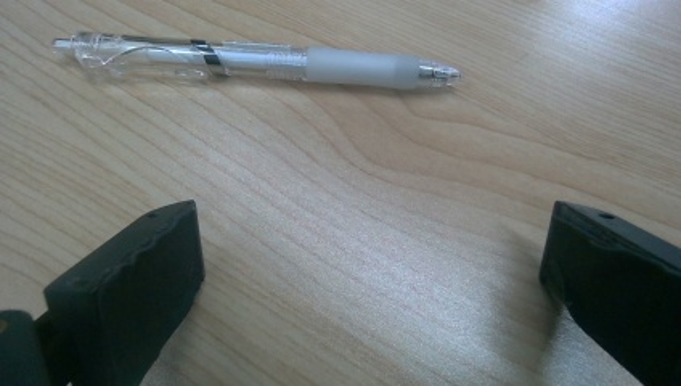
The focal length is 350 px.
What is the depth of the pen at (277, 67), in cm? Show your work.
True span ~ 15.3 cm
Edges: (57, 54), (458, 79)
Span in the image = sqrt((458 - 57)**2 + (79 - 54)**2) = 402 px
Distance from the camera = focal length * true span / span in the image = 350 * 15.3 / 402 = 13.3 cm
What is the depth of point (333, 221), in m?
0.105
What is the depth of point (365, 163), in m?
0.113
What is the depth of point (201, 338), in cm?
9.0
